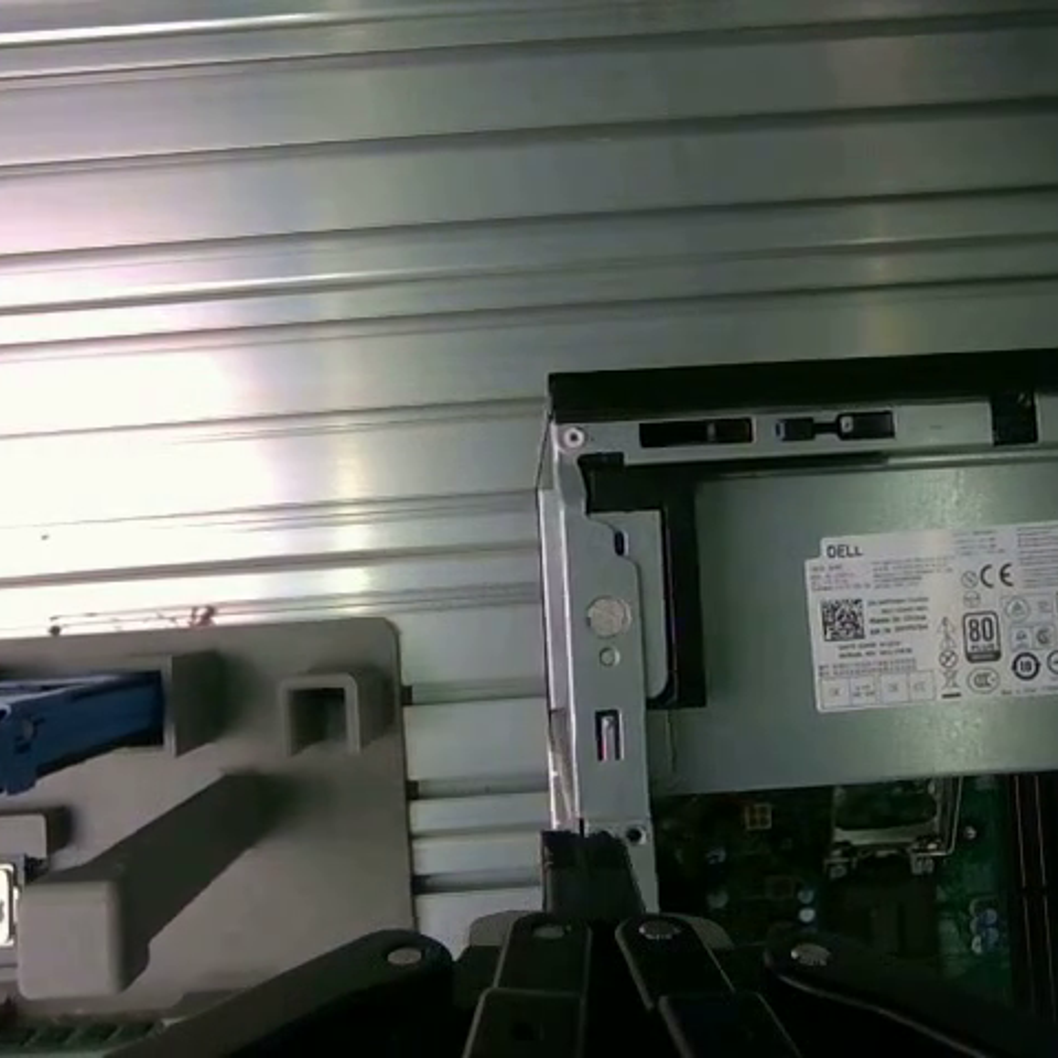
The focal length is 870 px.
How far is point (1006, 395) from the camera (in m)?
0.20
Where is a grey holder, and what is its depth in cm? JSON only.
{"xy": [265, 847], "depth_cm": 36.1}
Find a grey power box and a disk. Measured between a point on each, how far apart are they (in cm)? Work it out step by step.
Grey power box: pixel (924, 629), depth ≈ 21.2 cm
Disk: pixel (1, 739), depth ≈ 22.6 cm
Offset in the image plane ≈ 23.7 cm
Depth offset = 22.6 - 21.2 = 1.4 cm
Straight-line distance = sqrt(offset in the image plane^2 + depth offset^2) = sqrt(23.7^2 + 1.4^2) = 23.7 cm
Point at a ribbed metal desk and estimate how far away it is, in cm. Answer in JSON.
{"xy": [265, 221], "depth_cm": 37.8}
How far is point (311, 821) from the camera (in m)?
0.36
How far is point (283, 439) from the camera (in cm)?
37.4
